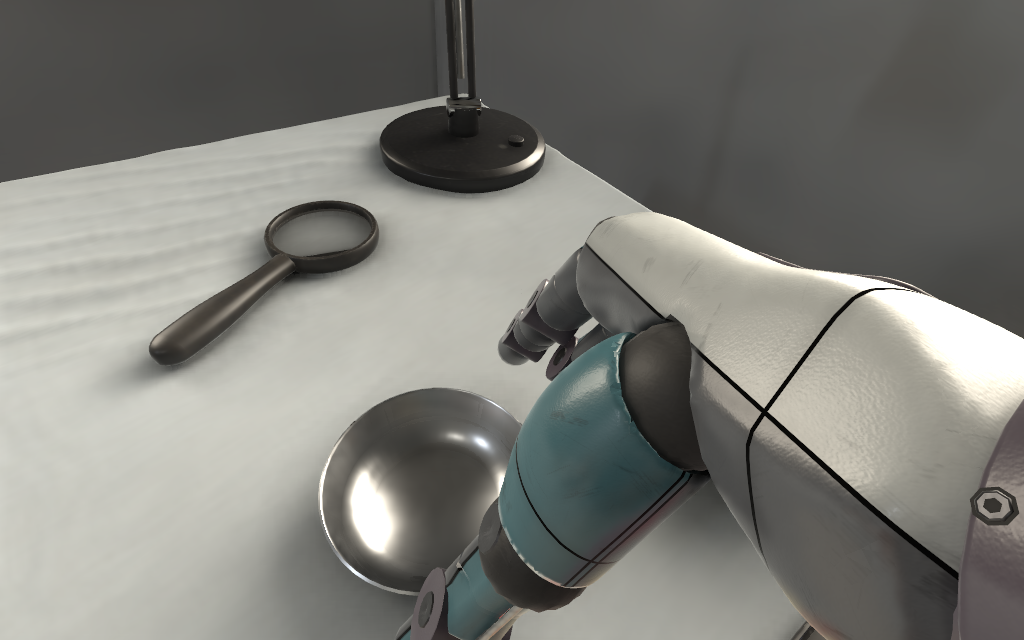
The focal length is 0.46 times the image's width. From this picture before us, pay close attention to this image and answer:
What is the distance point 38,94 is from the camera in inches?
45.65

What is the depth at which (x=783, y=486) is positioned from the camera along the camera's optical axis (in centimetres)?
6.9

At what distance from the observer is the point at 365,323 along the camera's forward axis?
0.33 metres

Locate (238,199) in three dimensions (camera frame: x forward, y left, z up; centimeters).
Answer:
(42.7, 23.6, 10.4)

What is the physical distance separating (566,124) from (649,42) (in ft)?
1.06

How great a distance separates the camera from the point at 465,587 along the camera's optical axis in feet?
0.44

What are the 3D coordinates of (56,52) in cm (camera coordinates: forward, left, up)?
(113.6, 104.5, 61.4)

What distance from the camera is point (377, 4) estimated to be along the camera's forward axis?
1.47m

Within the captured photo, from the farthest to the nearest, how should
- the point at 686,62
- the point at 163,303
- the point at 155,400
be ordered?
the point at 686,62, the point at 163,303, the point at 155,400

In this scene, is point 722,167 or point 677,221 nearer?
point 677,221

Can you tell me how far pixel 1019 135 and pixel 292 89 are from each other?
5.302 feet

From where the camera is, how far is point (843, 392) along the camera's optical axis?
0.07 metres

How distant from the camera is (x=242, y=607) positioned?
209 mm

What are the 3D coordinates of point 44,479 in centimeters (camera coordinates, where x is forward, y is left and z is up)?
(24.2, 22.9, -7.8)

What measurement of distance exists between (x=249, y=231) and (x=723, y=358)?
1.318 ft

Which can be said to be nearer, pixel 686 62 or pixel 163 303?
pixel 163 303

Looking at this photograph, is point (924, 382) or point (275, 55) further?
point (275, 55)

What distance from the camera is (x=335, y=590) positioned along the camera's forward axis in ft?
0.71

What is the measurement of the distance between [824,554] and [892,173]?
91.3cm

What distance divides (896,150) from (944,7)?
18.2 centimetres

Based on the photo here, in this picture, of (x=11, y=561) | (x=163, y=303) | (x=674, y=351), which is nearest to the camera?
(x=674, y=351)

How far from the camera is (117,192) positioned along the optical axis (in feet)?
1.38

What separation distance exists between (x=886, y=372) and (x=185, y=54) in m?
1.66
